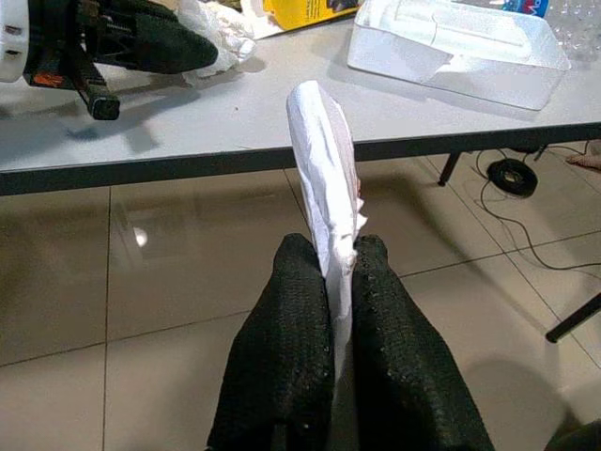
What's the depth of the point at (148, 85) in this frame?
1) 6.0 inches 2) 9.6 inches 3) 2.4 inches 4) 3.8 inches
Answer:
2
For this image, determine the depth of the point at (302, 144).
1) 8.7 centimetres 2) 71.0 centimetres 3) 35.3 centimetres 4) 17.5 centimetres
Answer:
1
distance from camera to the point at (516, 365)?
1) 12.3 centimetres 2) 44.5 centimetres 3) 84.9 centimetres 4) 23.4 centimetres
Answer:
3
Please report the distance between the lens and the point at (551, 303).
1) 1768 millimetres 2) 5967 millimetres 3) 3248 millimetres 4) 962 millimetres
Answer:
4
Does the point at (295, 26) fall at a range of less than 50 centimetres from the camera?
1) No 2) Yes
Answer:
2
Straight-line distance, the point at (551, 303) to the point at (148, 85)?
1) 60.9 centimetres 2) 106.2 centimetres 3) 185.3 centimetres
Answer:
2
